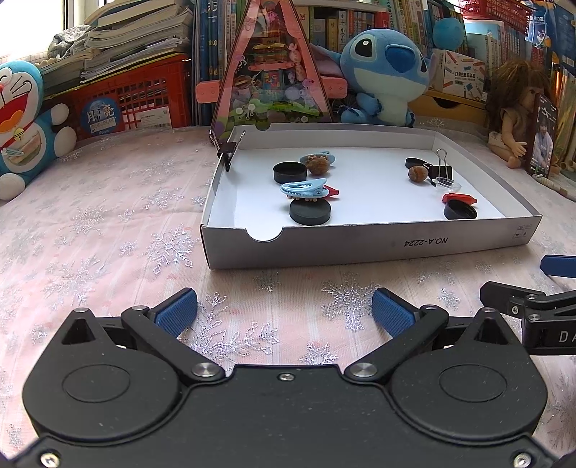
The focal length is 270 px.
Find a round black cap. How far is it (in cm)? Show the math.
Pixel: (306, 213)
Opposite edges: (289, 213), (330, 211)
Size in pixels = sqrt((330 - 289)^2 + (213 - 211)^2) = 41 px
Real size: about 3.3 cm
Depth = focal length * real size / size in pixels = 270 * 3.3 / 41 = 21.7 cm
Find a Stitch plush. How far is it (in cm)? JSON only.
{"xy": [382, 65], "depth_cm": 31.2}
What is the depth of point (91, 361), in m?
0.051
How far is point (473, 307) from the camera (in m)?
0.142
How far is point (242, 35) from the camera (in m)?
0.279
